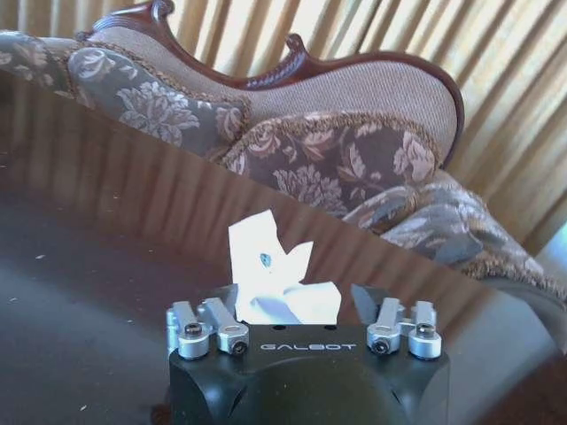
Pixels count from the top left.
### From this vantage point, how far off is the surface at [95, 81]?
1.26 m

### Please give distance of the surface at [49, 276] from the surface at [534, 160].
2.40 m

### Quick check: how far is the surface at [250, 155] from the surface at [316, 20]?
0.99 m

